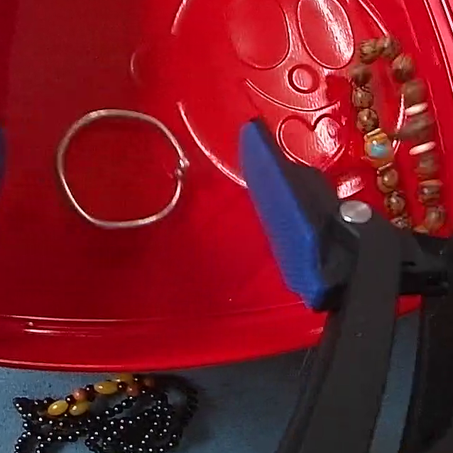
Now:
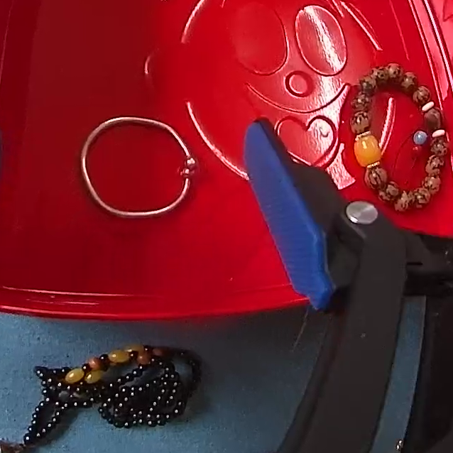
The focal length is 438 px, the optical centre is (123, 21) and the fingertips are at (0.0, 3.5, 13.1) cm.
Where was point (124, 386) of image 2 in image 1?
[112, 419]
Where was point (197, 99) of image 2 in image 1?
[189, 98]
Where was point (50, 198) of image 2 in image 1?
[25, 209]
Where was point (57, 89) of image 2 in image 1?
[34, 87]
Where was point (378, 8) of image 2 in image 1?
out of view
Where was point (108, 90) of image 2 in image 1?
[92, 88]
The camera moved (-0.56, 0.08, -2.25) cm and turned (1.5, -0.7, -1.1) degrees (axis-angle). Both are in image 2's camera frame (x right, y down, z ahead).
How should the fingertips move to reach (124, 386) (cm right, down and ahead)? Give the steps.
Same point in image 1: (112, 419)
Lens distortion: too large to triangulate
Estimated depth ~ 12.3 cm
Right of the camera ~ 0.0 cm
Down from the camera ~ 13.9 cm
Offset = (right, down, depth) - fingertips = (0.0, 13.9, 12.3) - (0.0, 3.5, 13.1) = (0.0, 10.4, -0.8) cm
Would the fingertips close on that exact spot? no
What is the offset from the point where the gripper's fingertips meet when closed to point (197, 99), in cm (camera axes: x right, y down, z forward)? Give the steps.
Same point in image 1: (189, 98)
Lens distortion: small
Without the rotation = (189, 98) rotated by (-1.5, 0.7, 1.1) degrees = (193, 111)
Shift in y = 111 - 99 = 12 px
Pixels from centre = 111 - 21 = 90 px
Depth = (focal length * move down - pixels from centre * move ahead) / shift = (438 * 0.08 - 90 * (-2.25)) / 12 = (35.04 - (-202.5)) / 12 = 237.54 / 12 = 19.8 cm
Right of the camera = (x - centre x) * depth / focal length = (197 - 123) * 19.8 / 438 = 3.3 cm
Down from the camera = (y - centre y) * depth / focal length = (99 - 21) * 19.8 / 438 = 3.5 cm
Offset = (right, down, depth) - fingertips = (3.3, 3.5, 19.8) - (0.0, 3.5, 13.1) = (3.3, 0.0, 6.7) cm
Would the fingertips close on that exact spot? no
